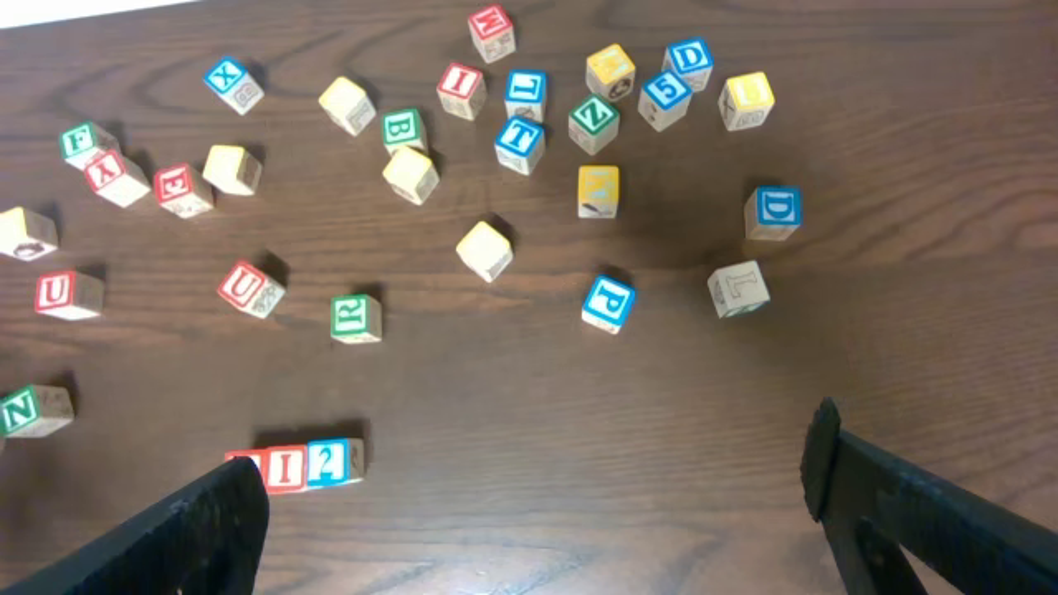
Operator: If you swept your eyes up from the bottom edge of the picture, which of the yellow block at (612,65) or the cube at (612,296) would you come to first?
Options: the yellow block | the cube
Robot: the cube
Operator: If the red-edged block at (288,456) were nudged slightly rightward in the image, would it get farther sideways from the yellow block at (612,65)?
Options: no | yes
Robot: no
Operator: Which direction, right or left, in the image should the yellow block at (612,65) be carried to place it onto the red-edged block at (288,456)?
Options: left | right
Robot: left
